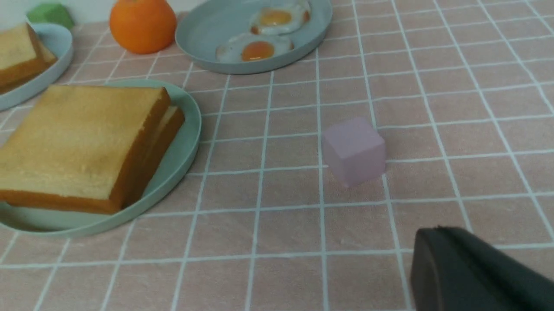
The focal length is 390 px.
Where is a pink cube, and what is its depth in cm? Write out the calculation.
Pixel: (352, 144)
Opposite edges: (343, 122), (365, 180)
Size in the image = sqrt((365 - 343)**2 + (180 - 122)**2) = 62 px
Actual size ~ 4.6 cm
Distance from the camera = focal length * actual size / size in the image = 390 * 4.6 / 62 = 28.9 cm
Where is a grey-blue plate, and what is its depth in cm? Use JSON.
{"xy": [218, 20], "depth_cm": 51.4}
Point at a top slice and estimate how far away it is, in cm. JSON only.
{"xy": [74, 149], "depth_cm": 29.7}
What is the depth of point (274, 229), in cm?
27.9
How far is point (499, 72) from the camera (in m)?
0.366
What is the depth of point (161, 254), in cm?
27.7
